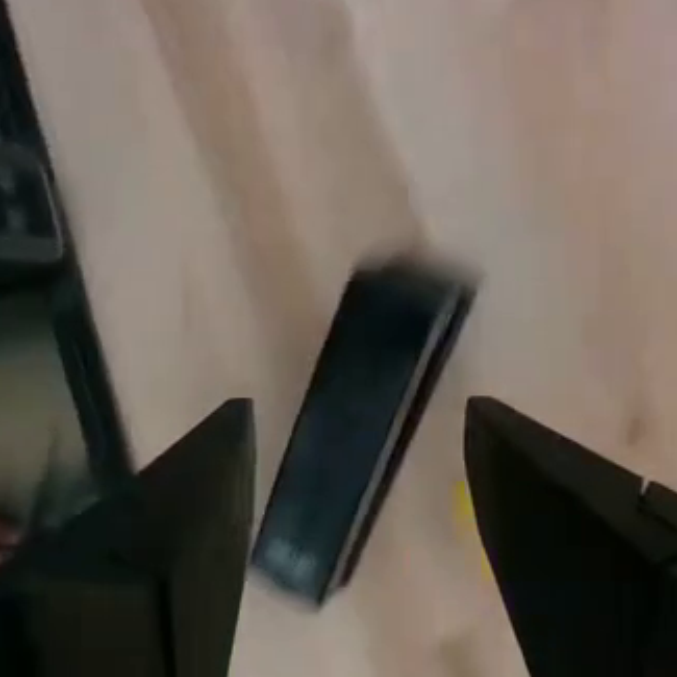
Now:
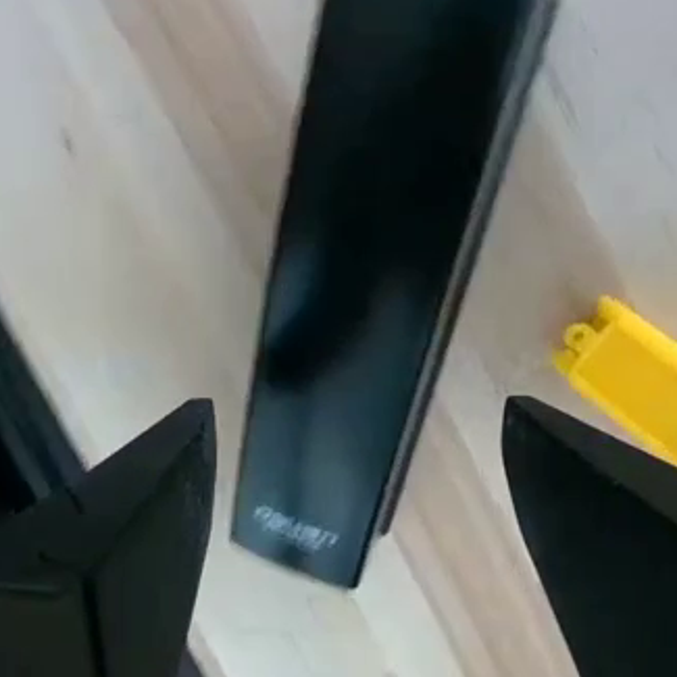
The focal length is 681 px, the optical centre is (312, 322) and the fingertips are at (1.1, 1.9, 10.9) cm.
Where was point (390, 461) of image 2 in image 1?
[352, 517]
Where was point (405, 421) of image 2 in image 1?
[364, 491]
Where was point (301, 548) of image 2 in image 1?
[292, 577]
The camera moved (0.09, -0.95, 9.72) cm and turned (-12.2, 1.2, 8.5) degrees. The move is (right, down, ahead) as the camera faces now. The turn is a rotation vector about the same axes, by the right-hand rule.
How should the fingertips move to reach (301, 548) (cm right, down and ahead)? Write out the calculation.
Same point in image 1: (292, 577)
Lens distortion: small
Without the rotation = (292, 577) rotated by (12.2, -1.2, -8.5) degrees = (305, 423)
Disparity in y = 423 - 548 = -125 px
Pixels from centre = 423 - 322 = 101 px
Depth = (focal length * move down - pixels from centre * move ahead) / disparity = (681 * (-0.95) - 101 * 9.72) / (-125) = (-646.95 - 981.72) / (-125) = -1628.67 / (-125) = 13.0 cm
Right of the camera = (x - centre x) * depth / focal length = (301 - 312) * 13.0 / 681 = -0.2 cm
Down from the camera = (y - centre y) * depth / focal length = (548 - 322) * 13.0 / 681 = 4.3 cm
From the fingertips = (right, down, depth) - fingertips = (-0.2, 4.3, 13.0) - (1.1, 1.9, 10.9) = (-1.3, 2.4, 2.1) cm
Would closing now pinch that exact spot? no
